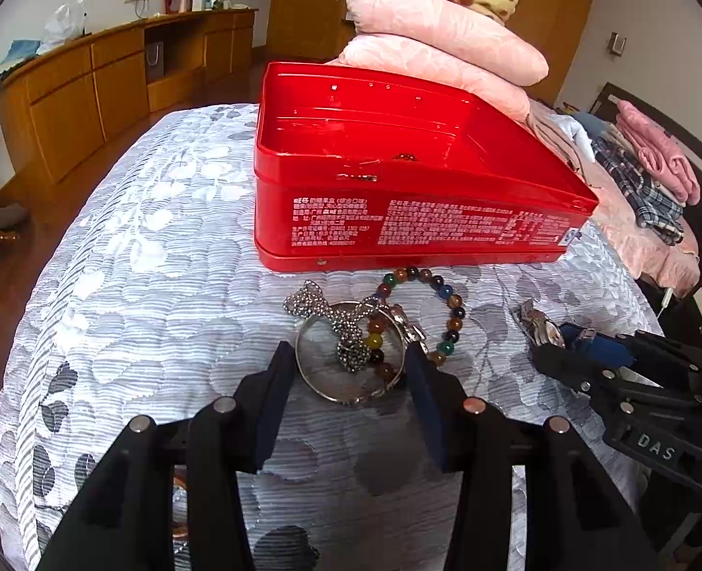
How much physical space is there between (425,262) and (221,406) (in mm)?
138

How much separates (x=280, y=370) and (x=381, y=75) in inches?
12.45

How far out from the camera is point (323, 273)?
161 mm

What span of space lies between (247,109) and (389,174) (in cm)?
27.4

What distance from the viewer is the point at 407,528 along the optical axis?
0.287 ft

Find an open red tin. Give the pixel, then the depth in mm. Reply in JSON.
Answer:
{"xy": [397, 222], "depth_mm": 142}

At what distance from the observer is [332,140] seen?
27.0cm

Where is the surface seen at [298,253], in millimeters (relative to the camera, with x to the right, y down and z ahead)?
(-26, -16, 145)

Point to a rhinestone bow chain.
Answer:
(344, 333)

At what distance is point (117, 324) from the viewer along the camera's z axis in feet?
0.38

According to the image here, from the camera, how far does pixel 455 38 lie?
59.7 cm

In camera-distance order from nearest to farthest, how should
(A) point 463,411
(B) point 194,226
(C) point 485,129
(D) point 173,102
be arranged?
(A) point 463,411 < (B) point 194,226 < (C) point 485,129 < (D) point 173,102

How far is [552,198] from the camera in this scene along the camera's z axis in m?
0.15

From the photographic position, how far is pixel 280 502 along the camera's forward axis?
0.09 m

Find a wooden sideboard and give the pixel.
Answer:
[107,91]

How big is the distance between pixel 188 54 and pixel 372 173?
2.32 metres

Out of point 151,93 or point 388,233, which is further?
point 151,93

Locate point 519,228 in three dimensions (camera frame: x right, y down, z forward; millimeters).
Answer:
(108, -36, 166)

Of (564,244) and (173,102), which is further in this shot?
(173,102)

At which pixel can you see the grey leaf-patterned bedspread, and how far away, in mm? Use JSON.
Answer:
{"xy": [155, 260], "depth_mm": 144}

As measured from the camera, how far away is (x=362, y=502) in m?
0.09

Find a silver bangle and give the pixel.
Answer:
[344, 398]
